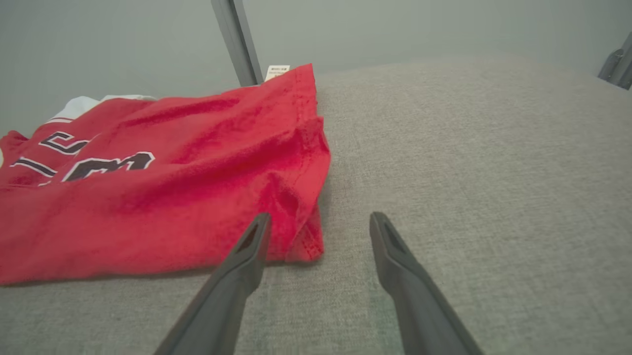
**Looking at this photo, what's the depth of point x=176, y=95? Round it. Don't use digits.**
sixty-six centimetres

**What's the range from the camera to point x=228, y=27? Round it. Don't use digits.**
fifty-seven centimetres

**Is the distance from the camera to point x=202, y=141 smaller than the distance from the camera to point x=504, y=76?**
yes

